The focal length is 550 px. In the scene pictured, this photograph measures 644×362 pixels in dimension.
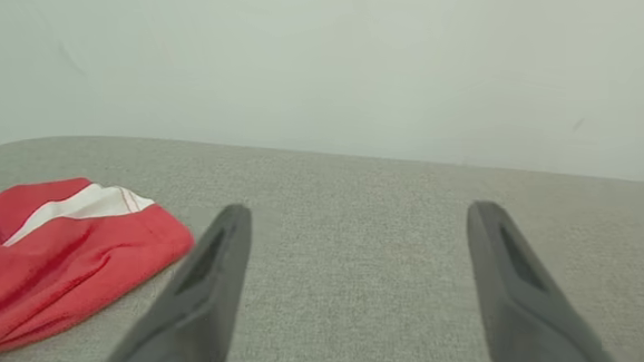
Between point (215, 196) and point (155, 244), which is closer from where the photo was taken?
point (155, 244)

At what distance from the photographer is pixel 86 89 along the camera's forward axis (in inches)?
24.78

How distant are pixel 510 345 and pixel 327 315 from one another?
0.197 m

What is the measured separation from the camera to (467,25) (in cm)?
57.6

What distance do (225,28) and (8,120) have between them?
0.288 m

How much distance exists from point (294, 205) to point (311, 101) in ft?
0.881

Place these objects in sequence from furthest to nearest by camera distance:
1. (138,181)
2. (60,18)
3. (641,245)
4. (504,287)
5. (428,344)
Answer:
(60,18), (138,181), (641,245), (428,344), (504,287)

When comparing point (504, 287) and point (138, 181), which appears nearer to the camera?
point (504, 287)

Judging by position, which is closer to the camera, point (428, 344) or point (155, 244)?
point (428, 344)

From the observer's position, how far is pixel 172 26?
1.953 feet

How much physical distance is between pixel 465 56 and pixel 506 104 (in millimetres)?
75

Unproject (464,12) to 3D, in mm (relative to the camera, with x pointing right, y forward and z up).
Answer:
(153, 572, 179)

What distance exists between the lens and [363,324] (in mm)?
266

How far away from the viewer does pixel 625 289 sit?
0.300 meters

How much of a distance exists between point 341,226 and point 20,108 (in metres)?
0.481

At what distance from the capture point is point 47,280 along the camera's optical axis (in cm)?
28.2

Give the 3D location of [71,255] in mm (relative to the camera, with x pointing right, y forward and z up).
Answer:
(-139, 305, -42)

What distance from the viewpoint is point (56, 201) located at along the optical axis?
0.342 m

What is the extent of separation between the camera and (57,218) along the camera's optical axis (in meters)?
0.313

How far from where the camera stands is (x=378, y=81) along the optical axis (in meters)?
0.606

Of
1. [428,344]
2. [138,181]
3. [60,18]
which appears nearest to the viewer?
[428,344]

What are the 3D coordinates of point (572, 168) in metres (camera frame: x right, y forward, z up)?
(0.305, 0.635, 0.015)

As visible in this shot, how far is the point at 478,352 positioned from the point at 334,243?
0.113 metres
